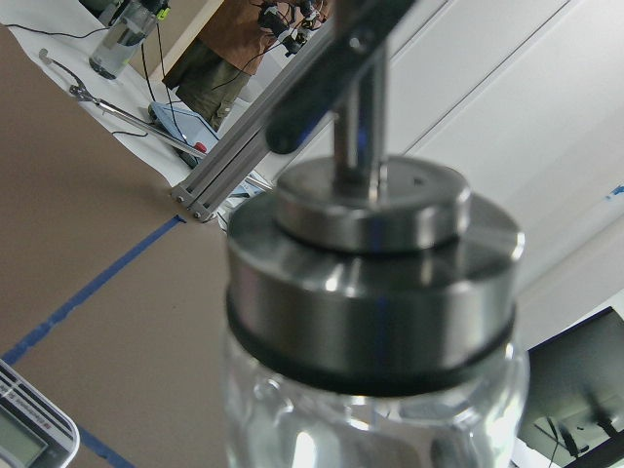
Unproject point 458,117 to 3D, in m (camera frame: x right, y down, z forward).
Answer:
(0.786, -0.622, 2.435)

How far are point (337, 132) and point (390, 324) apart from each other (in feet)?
0.313

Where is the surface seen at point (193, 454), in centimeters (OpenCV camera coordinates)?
(-10.3, 19.1, 38.6)

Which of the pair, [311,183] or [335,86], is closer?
[335,86]

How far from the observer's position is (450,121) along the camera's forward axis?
2443mm

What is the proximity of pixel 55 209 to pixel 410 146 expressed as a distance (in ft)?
7.383

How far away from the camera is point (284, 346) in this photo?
0.686ft

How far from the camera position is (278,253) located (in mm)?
215

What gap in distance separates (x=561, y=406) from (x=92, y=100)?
3.621 feet

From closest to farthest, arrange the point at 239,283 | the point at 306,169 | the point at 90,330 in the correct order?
the point at 239,283, the point at 306,169, the point at 90,330

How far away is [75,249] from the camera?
1.481ft

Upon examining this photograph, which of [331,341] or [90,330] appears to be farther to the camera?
[90,330]

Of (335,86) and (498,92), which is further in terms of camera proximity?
(498,92)

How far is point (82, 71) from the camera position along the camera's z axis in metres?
0.974

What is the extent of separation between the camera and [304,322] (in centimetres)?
20.0

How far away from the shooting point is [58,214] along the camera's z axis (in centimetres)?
46.7

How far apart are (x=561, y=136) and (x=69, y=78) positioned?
2.370 m

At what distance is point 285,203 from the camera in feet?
0.724

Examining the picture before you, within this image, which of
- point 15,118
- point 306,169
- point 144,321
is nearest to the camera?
point 306,169

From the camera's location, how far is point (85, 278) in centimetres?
43.5

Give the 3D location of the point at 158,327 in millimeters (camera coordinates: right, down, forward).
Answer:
(-158, 97, 460)

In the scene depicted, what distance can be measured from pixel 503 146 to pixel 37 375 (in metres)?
2.530

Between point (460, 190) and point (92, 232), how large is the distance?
39.5cm
